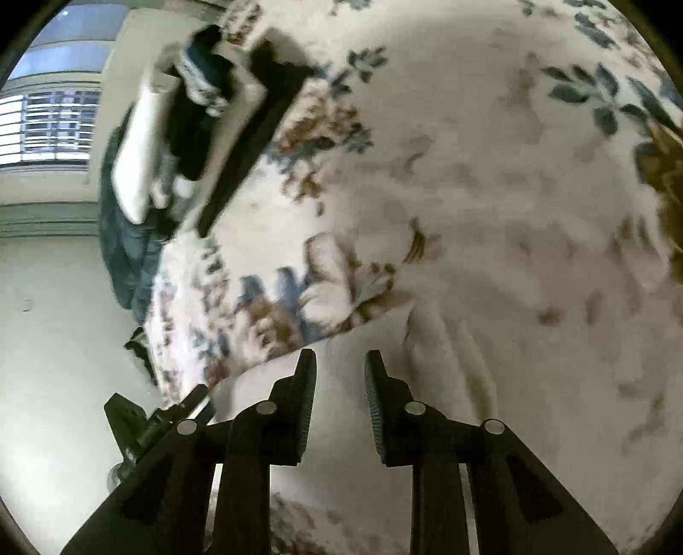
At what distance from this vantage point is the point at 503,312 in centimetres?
14.5

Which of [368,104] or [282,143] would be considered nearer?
[368,104]

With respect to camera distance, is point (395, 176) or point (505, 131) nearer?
point (505, 131)

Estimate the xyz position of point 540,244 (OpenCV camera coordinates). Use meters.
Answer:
(0.127, -0.027, 0.126)

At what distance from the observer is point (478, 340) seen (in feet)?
0.504

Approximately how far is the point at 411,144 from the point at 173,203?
1.199 ft

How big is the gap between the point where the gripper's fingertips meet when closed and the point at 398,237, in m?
0.111

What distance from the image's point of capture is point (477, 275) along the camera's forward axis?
157 mm

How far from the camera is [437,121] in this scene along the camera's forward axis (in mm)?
164

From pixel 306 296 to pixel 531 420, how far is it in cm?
22.7

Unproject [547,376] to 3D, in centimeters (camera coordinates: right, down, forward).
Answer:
(13.5, 5.7, 12.0)

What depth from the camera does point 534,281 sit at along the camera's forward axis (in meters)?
0.130

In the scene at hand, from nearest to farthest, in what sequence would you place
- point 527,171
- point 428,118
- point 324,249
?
point 527,171 → point 428,118 → point 324,249

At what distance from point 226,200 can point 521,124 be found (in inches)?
15.35

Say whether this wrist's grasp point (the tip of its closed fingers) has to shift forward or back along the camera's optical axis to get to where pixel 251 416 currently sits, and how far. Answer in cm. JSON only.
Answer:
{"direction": "back", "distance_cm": 5.4}

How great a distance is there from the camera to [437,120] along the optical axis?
0.537 feet

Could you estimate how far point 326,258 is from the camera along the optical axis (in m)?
0.242

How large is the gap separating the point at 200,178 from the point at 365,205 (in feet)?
0.900

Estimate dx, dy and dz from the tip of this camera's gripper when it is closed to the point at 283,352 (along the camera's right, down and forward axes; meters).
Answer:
(-0.059, 0.036, 0.158)

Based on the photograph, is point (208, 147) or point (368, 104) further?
point (208, 147)

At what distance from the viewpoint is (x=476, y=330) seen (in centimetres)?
15.6

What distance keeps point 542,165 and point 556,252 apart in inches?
2.28

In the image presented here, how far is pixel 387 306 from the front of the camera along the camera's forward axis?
0.664 feet

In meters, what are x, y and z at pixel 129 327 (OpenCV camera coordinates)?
(-1.836, 0.354, 1.797)

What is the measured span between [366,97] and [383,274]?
0.172 metres

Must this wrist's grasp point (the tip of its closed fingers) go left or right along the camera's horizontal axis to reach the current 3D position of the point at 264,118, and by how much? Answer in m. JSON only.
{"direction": "left", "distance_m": 0.096}

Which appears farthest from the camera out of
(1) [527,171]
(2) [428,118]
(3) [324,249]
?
(3) [324,249]
